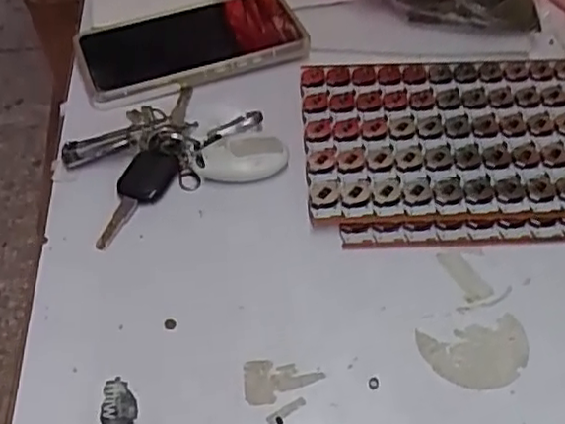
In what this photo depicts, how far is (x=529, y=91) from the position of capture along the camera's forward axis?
0.441m

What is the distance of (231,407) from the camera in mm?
302

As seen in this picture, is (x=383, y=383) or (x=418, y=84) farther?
(x=418, y=84)

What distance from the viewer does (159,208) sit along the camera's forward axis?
394mm

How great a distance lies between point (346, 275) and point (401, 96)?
14.9 centimetres

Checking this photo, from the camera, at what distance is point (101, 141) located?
0.418 m

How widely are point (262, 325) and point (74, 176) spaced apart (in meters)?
0.164

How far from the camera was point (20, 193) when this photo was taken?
1.521 metres

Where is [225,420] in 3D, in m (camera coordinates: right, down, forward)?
(-0.026, 0.094, 0.298)

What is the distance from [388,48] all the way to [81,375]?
0.328m

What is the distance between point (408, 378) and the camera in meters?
0.310

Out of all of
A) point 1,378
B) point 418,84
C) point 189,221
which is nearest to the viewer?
point 189,221

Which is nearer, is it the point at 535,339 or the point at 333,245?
the point at 535,339

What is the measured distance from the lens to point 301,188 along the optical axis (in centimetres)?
38.7

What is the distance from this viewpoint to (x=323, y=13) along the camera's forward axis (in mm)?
520

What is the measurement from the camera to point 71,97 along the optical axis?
49.1 centimetres

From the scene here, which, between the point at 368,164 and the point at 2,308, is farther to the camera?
the point at 2,308

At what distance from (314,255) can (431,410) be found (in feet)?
0.347

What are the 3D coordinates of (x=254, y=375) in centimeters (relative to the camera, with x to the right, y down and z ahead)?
(-1.3, 7.8, 31.4)

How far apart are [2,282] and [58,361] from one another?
110.3cm

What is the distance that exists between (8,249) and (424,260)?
119.8 centimetres

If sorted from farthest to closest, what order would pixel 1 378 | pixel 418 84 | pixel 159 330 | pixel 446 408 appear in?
pixel 1 378 > pixel 418 84 > pixel 159 330 > pixel 446 408

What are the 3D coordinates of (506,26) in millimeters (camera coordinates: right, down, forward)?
(163, -135, 477)
